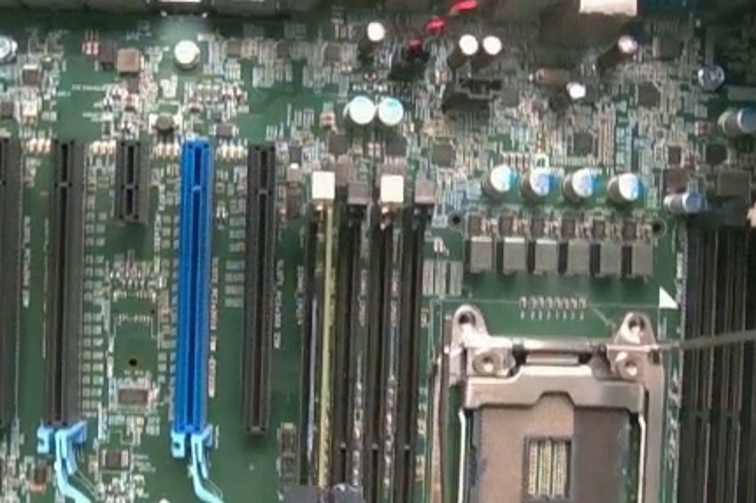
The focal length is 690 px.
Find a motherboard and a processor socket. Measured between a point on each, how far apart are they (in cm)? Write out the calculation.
Motherboard: pixel (358, 249), depth ≈ 22.1 cm
Processor socket: pixel (562, 416), depth ≈ 22.3 cm
Difference in the image plane ≈ 8.5 cm
Depth difference = 22.3 − 22.1 = 0.2 cm
Total distance = √(difference in the image plane² + depth difference²) = √(8.5² + 0.2²) = 8.5 cm
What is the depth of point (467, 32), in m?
0.222
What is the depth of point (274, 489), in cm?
22.4
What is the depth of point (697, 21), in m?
0.225
